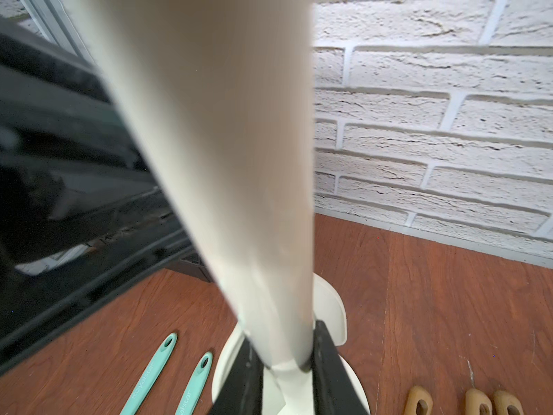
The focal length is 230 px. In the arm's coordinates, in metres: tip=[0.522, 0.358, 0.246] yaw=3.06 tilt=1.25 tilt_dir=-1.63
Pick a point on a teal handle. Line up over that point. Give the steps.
Teal handle: at (152, 370)
Spot straight below the gripper: (306, 411)
Error right in the picture ≈ -0.190 m
Error up in the picture ≈ 0.036 m
Picture right, in the arm's axes = (cos(yaw), sin(yaw)) = (cos(3.06), sin(3.06)) = (-0.997, 0.082)
Picture up, in the arm's axes = (-sin(yaw), cos(yaw)) = (-0.082, -0.997)
Move = error right × picture right + error up × picture up = -0.190 × (-0.997, 0.082) + 0.036 × (-0.082, -0.997) = (0.186, -0.051) m
Target = tip + move = (0.522, 0.358) + (0.186, -0.051) = (0.708, 0.307) m
Distance to move = √(0.186² + (-0.051)²) = 0.193 m
Lined up already (within 0.02 m)? 0.193 ≥ 0.02, so no
